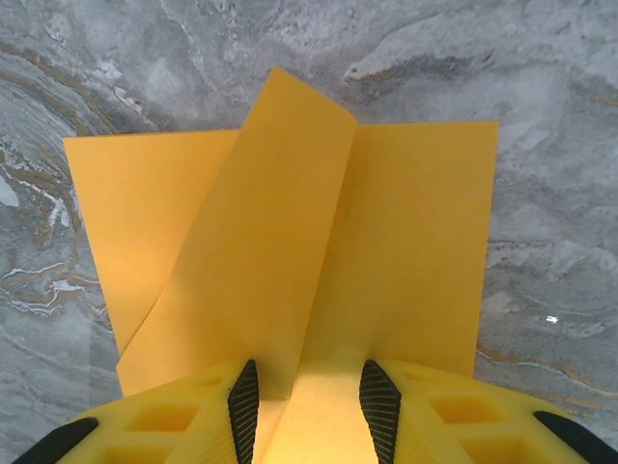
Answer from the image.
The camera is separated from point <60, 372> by 12.4 centimetres.
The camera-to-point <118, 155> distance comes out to 9.0 centimetres.
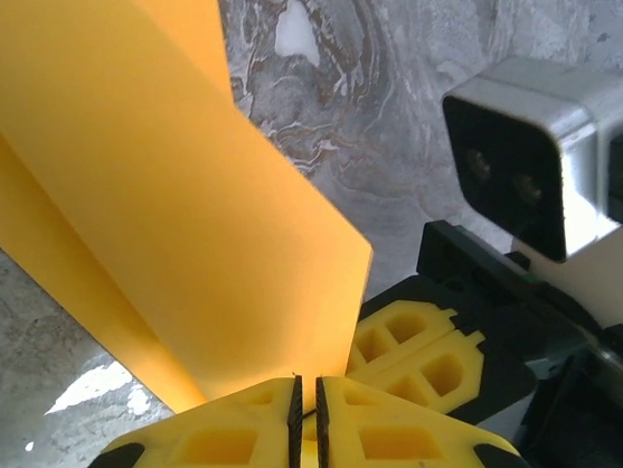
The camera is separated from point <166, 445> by 6.3 centimetres.
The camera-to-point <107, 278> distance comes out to 9.0 centimetres.
